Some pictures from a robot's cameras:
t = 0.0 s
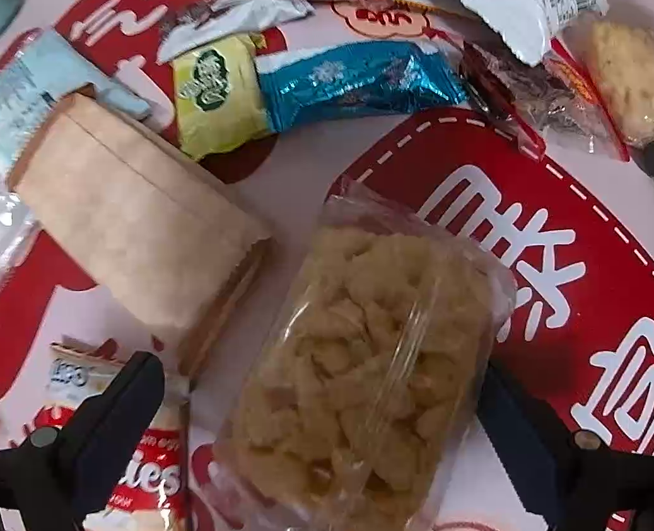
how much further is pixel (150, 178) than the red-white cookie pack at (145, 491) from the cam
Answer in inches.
0.9 in

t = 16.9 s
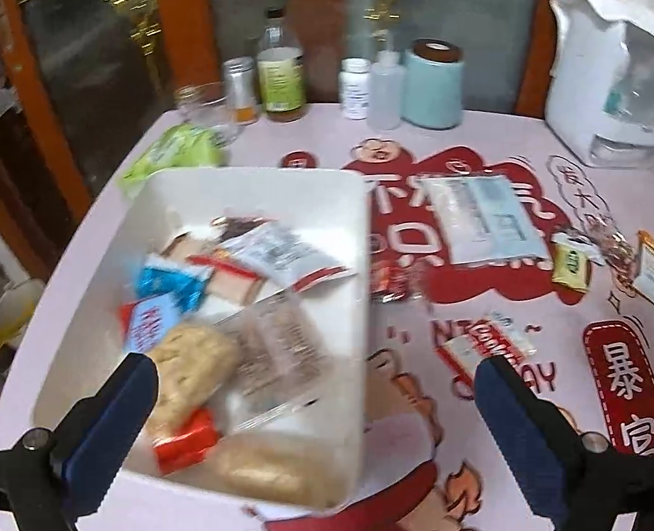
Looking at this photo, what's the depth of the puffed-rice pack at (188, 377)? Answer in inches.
10.5 in

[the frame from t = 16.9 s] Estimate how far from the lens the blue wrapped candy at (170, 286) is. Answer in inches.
14.8 in

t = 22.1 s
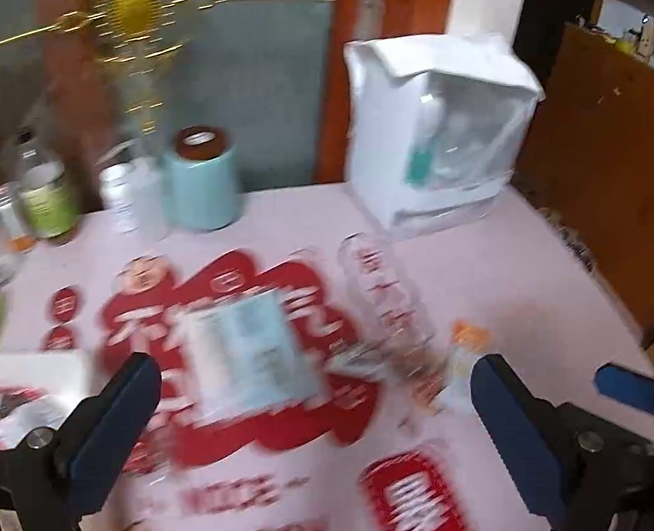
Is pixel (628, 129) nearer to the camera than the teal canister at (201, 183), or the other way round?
the teal canister at (201, 183)

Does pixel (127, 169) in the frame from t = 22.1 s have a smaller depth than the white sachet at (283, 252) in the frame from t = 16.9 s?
no

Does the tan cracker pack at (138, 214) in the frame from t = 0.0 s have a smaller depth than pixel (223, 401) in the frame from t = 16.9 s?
yes

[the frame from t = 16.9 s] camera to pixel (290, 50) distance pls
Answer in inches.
21.6 in

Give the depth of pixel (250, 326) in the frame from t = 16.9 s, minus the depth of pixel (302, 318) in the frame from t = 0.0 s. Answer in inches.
8.9 in

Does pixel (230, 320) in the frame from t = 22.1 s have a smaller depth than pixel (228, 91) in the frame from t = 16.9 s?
yes

